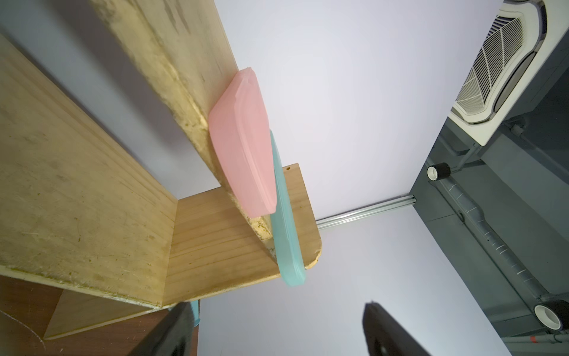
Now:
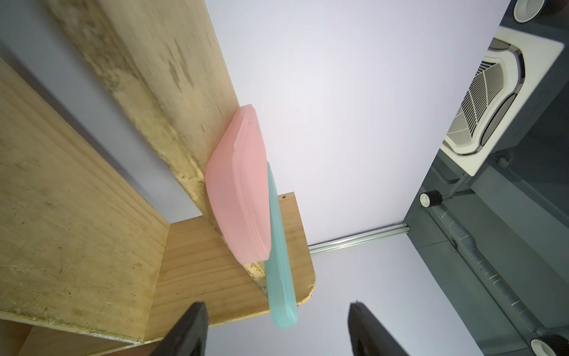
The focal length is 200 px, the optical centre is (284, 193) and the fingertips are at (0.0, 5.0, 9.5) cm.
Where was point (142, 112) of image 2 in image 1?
[140, 48]
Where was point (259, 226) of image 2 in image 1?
[264, 175]
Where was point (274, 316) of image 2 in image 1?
[283, 276]
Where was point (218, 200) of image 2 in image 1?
[223, 150]
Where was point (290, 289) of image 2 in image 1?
[297, 251]
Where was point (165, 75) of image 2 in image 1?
[161, 12]
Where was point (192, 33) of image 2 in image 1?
out of view
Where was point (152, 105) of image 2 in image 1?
[150, 38]
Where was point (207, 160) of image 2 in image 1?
[209, 109]
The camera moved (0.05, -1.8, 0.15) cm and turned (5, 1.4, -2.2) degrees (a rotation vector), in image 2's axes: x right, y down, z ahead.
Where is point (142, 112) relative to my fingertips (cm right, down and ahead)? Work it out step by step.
Match in image 1: (140, 48)
Lens distortion: small
Without the rotation = (140, 48) rotated by (-5, -1.4, 2.2) degrees = (146, 66)
Disparity in y = 66 - 112 = -46 px
Pixels from centre = 66 - 193 = -127 px
Depth = (focal length * move down - pixels from centre * move ahead) / disparity = (200 * (-1.8) - (-127) * 0.15) / (-46) = (-360 - (-19.05)) / (-46) = -340.95 / (-46) = 7.4 cm
Right of the camera ≈ -5.3 cm
Down from the camera ≈ -2.8 cm
Offset = (right, down, depth) - fingertips = (-5.3, -2.8, 7.4) - (0.0, 5.0, 9.5) = (-5.3, -7.8, -2.1) cm
Would the fingertips close on that exact spot? no
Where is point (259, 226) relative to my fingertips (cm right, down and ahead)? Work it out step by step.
Match in image 1: (264, 175)
Lens distortion: small, but non-square pixels can throw off triangulation
Depth ≈ 12.5 cm
Right of the camera = (x - centre x) * depth / focal length = (259 - 284) * 12.5 / 200 = -1.6 cm
Down from the camera = (y - centre y) * depth / focal length = (226 - 193) * 12.5 / 200 = 2.1 cm
Offset = (right, down, depth) - fingertips = (-1.6, 2.1, 12.5) - (0.0, 5.0, 9.5) = (-1.6, -2.9, 3.0) cm
Would the fingertips close on that exact spot? no
